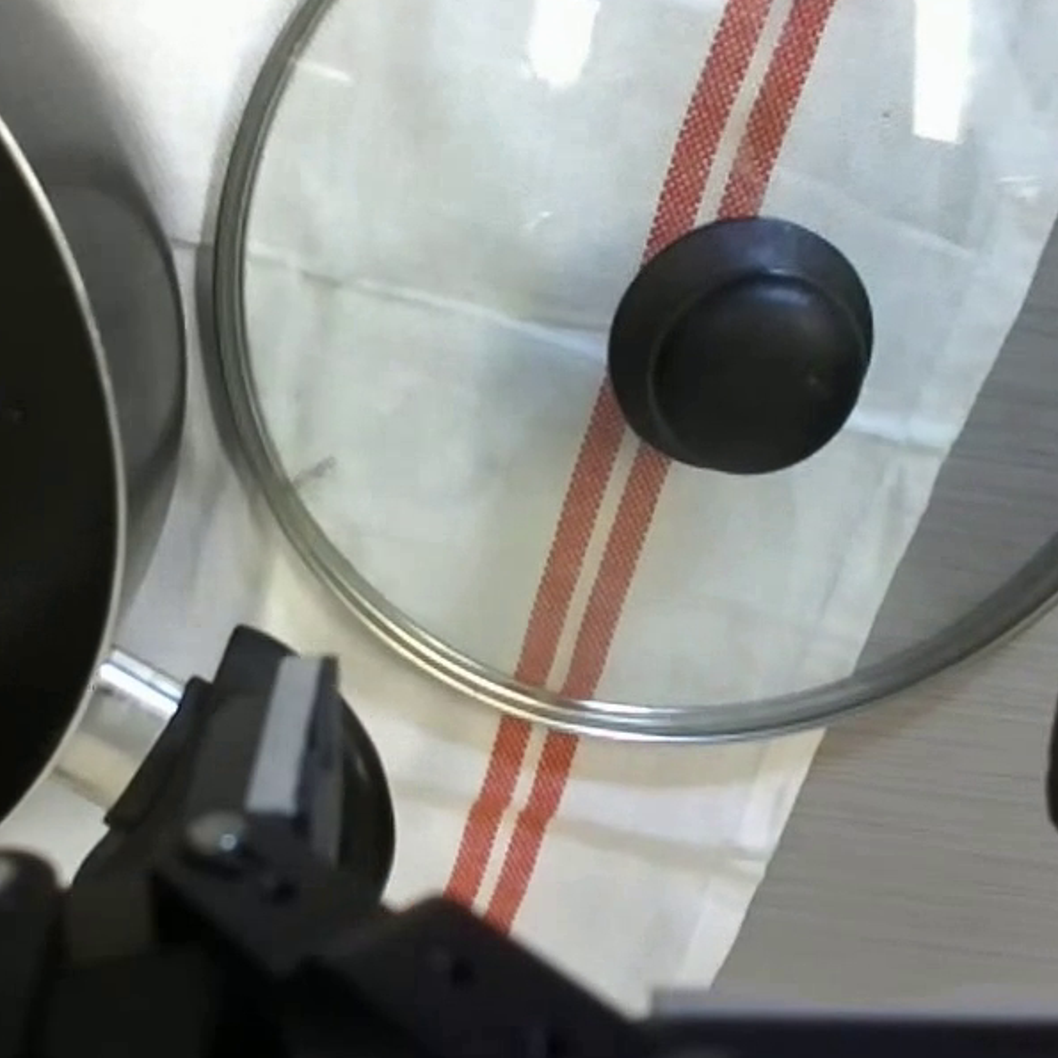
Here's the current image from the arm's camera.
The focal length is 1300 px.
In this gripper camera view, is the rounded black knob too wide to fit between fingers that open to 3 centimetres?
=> Yep
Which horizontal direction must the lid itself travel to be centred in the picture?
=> Left
